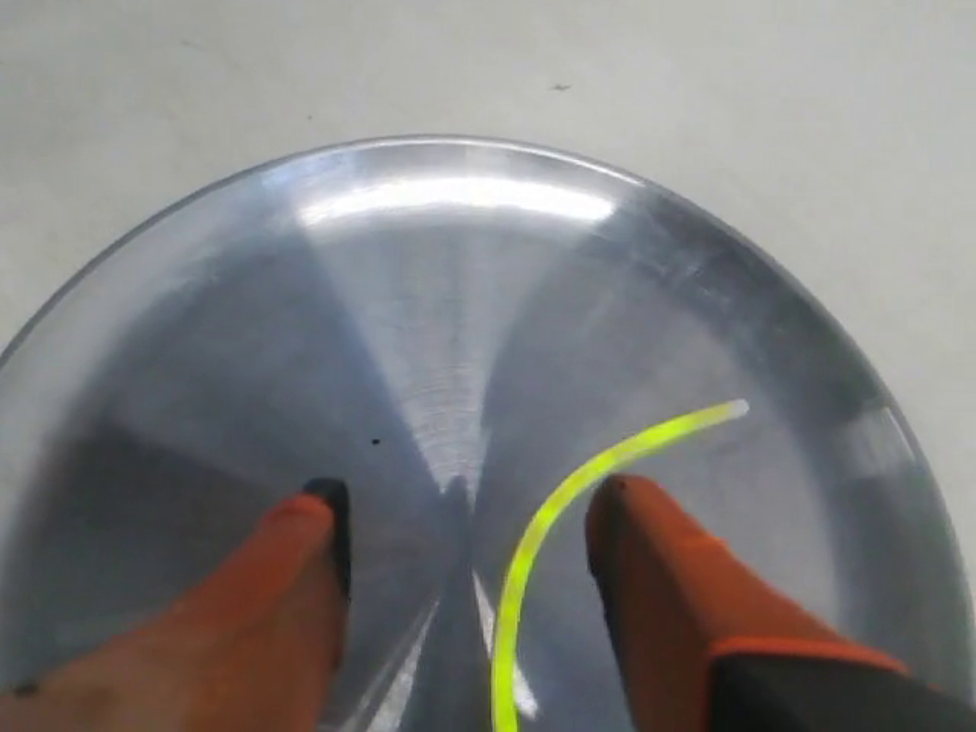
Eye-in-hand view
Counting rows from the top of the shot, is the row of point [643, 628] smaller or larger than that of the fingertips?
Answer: larger
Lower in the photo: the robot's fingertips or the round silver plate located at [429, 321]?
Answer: the robot's fingertips
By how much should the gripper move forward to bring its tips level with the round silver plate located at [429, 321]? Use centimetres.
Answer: 11.6
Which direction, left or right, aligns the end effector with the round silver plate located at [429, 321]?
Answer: left
